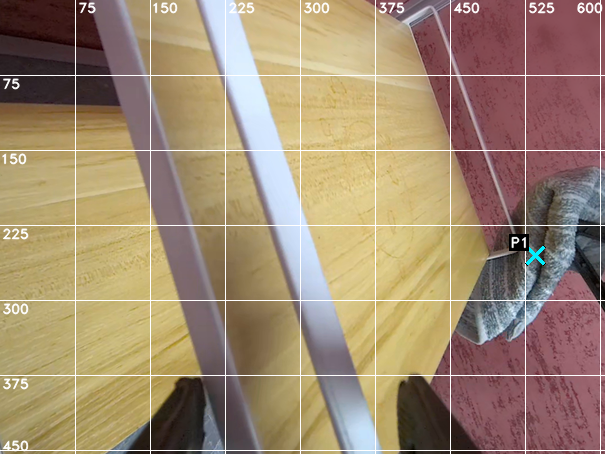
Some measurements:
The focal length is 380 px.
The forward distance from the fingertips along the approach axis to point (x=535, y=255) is 169 mm.
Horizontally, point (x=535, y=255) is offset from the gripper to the right.
